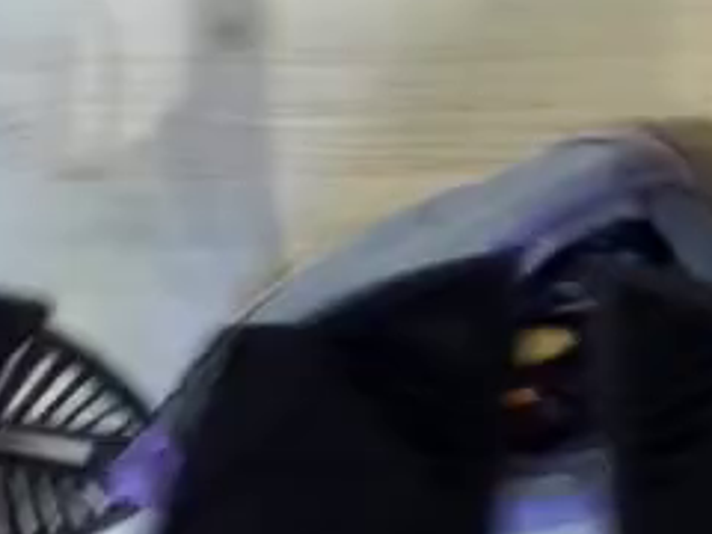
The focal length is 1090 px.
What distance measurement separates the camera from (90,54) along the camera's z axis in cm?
42.7

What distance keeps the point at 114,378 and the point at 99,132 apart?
13.3 centimetres

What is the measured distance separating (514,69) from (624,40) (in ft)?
0.12

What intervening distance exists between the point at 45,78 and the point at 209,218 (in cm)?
9.0

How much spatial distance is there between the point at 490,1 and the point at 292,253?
0.12m

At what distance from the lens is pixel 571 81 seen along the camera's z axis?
0.33 metres

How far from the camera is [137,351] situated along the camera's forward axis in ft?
1.47

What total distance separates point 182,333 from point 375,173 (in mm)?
109

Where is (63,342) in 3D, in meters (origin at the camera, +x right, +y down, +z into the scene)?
(-0.081, 0.021, 0.329)

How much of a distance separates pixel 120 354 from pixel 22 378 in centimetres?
12.8

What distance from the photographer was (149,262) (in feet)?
1.42

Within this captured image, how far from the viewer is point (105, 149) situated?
0.43 metres

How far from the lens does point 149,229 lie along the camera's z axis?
1.411 ft

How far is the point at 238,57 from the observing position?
1.281 ft

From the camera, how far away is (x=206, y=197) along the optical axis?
41.2 cm

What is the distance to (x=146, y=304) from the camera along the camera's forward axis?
0.44 m

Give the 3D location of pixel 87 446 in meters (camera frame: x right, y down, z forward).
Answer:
(-0.074, 0.050, 0.329)

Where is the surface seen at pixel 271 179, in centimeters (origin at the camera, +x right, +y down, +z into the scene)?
(-2.9, -3.1, 39.5)
